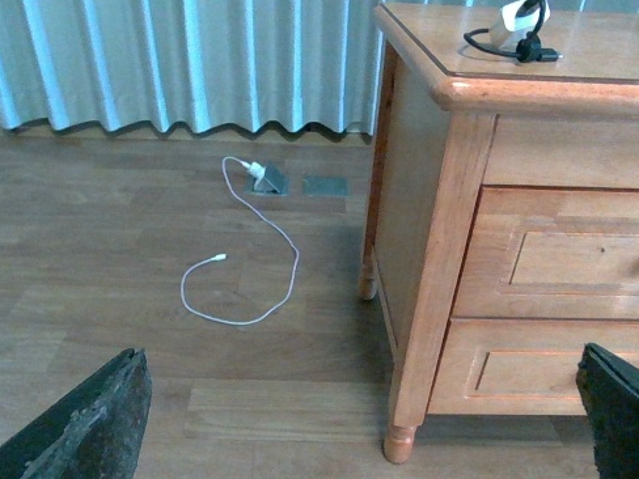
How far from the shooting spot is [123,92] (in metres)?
1.67

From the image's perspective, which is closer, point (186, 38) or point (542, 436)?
point (542, 436)

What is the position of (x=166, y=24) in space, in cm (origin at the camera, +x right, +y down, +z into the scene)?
(-45.1, -63.5, 155.5)

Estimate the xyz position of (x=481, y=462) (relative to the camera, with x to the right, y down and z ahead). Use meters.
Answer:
(0.220, 0.303, 0.698)

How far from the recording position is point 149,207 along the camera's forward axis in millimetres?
1322

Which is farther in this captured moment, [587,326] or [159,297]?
[159,297]

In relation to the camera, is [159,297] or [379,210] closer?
[379,210]

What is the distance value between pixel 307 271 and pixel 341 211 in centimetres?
29.1

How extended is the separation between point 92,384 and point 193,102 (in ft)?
5.58

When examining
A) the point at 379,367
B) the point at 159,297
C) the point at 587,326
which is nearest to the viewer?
the point at 587,326

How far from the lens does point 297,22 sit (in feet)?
5.15

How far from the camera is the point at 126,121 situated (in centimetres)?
172.8

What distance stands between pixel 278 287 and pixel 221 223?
0.981 ft

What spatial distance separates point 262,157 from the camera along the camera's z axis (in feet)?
5.39

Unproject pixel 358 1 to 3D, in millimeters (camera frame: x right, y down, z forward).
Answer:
(113, -700, 1576)

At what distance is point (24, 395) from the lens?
77.5cm

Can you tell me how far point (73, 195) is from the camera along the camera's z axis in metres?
1.37

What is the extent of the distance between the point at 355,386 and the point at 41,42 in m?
1.41

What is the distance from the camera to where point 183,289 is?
1.02m

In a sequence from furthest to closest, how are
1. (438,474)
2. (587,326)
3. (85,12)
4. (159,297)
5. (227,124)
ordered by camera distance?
(227,124), (85,12), (159,297), (438,474), (587,326)

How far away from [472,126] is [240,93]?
138.1cm

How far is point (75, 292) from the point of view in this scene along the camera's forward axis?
1.00 metres

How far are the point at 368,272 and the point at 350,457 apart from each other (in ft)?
1.20
